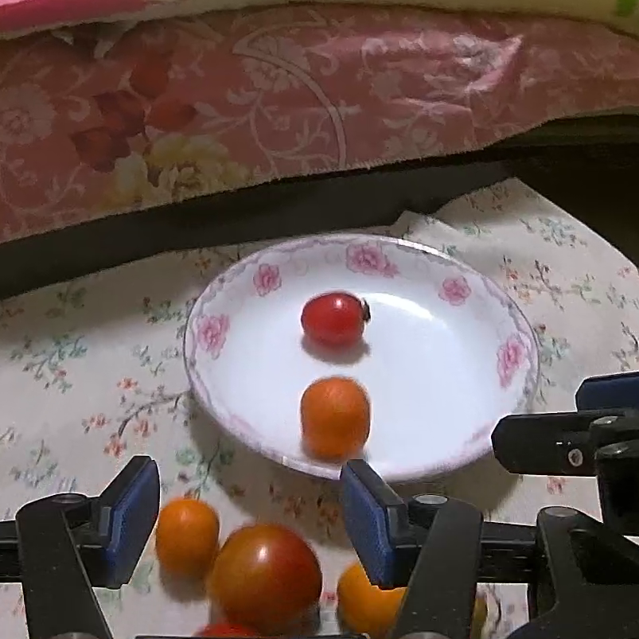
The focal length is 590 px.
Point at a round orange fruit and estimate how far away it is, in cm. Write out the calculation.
Location: (335, 418)
Endpoints: (301, 421), (370, 421)
Apparent span = 370 − 301 = 69 px
Physical span ≈ 3.1 cm
Depth = focal length × physical span ÷ apparent span = 590 × 3.1 ÷ 69 = 26.5 cm
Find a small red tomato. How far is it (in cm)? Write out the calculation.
Location: (333, 318)
Endpoints: (302, 310), (362, 331)
Apparent span = √((362 − 302)² + (331 − 310)²) = 64 px
Physical span ≈ 3.5 cm
Depth = focal length × physical span ÷ apparent span = 590 × 3.5 ÷ 64 = 32.3 cm
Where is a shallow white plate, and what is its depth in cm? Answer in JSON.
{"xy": [514, 354], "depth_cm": 29.1}
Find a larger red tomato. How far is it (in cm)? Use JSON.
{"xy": [265, 577], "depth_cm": 19.9}
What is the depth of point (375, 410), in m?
0.296
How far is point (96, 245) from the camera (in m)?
0.377
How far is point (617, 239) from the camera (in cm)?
54.0
